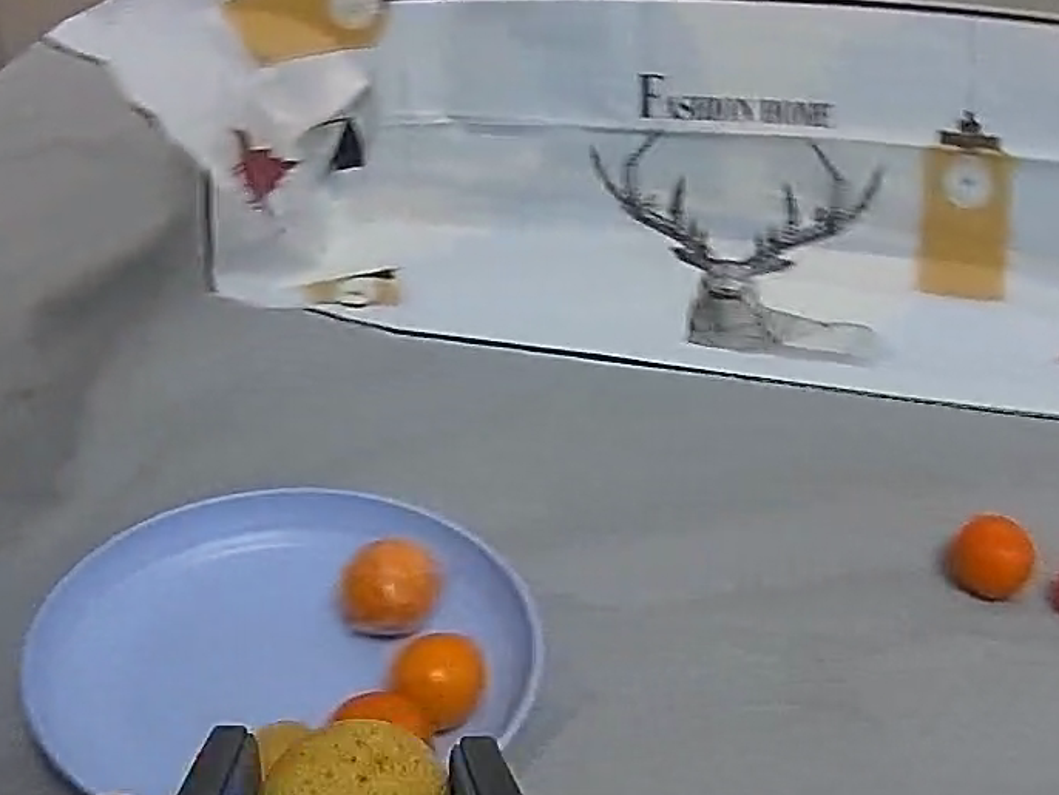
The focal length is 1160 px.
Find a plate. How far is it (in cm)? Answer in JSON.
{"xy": [182, 627], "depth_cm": 45.9}
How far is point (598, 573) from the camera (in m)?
0.483
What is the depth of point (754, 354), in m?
0.624
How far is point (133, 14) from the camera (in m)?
0.666
